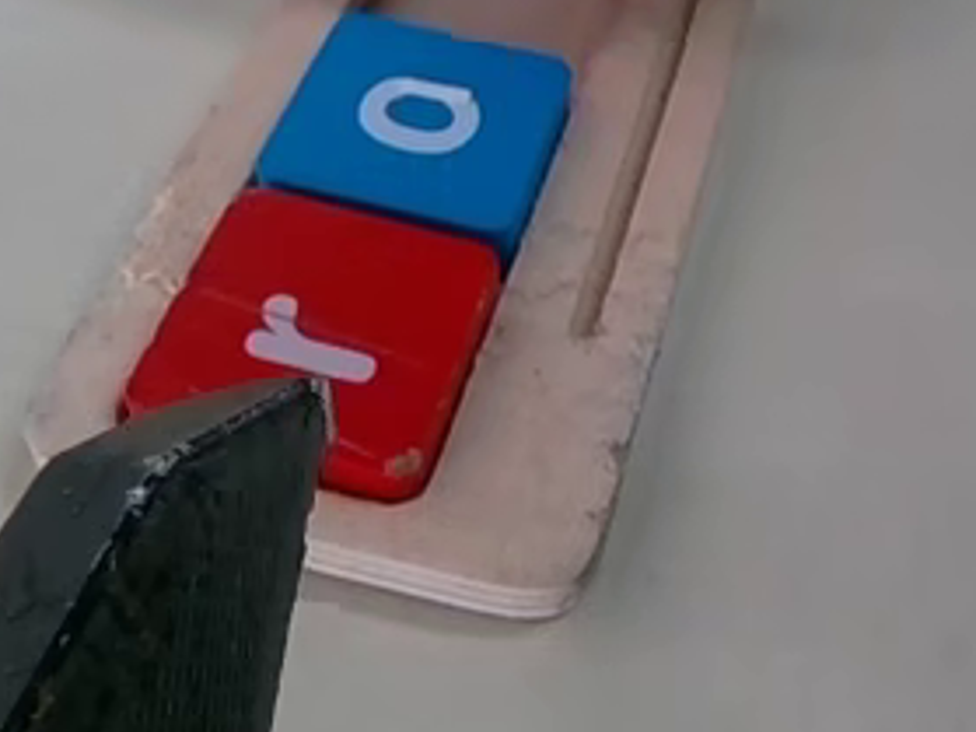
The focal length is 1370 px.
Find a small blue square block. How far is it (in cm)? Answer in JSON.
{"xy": [432, 127], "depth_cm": 16.3}
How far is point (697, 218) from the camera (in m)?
0.172
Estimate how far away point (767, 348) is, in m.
0.162
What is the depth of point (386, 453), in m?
0.137
